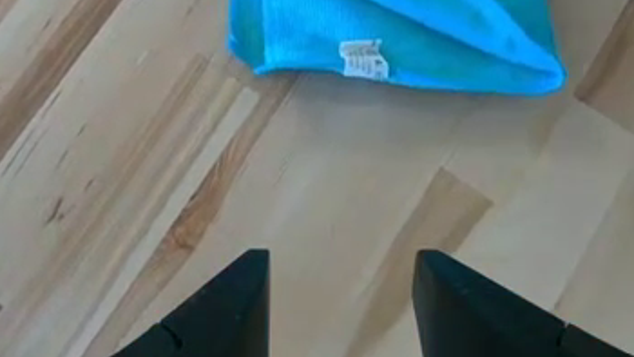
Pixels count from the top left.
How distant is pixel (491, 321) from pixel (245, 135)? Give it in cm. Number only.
22.5
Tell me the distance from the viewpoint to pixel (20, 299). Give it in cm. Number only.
27.1
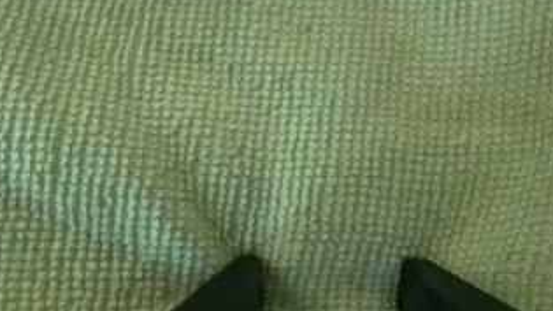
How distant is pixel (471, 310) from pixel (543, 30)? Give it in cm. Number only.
6.3
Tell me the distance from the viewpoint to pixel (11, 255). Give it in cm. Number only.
10.1
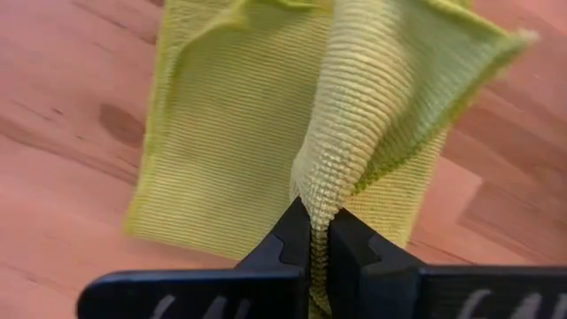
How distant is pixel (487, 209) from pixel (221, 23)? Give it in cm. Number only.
19.0
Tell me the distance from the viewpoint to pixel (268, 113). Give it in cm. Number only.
15.6
